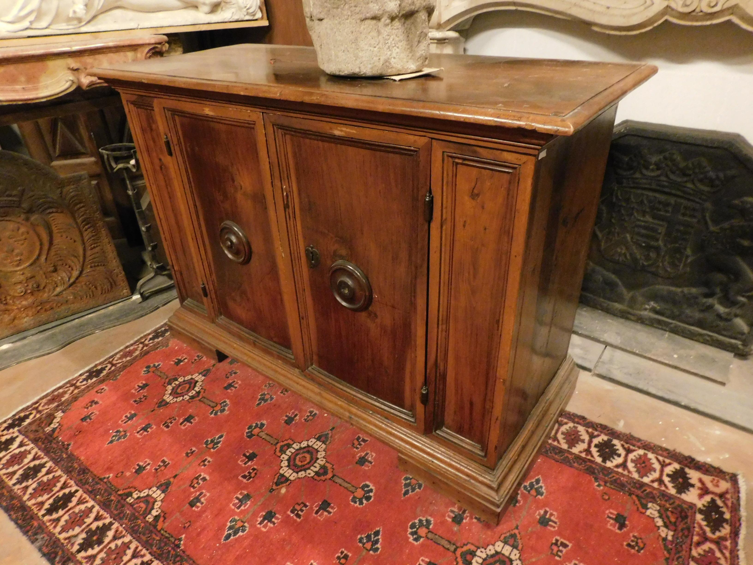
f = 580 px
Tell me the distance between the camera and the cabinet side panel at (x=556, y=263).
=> Approx. 1.35 m.
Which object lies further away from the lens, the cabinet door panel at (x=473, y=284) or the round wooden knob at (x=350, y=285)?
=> The round wooden knob.
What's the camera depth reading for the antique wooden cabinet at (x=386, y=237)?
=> Approx. 1.32 m.
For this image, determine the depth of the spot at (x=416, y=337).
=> Approx. 1.40 m.
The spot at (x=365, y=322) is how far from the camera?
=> Approx. 1.50 m.
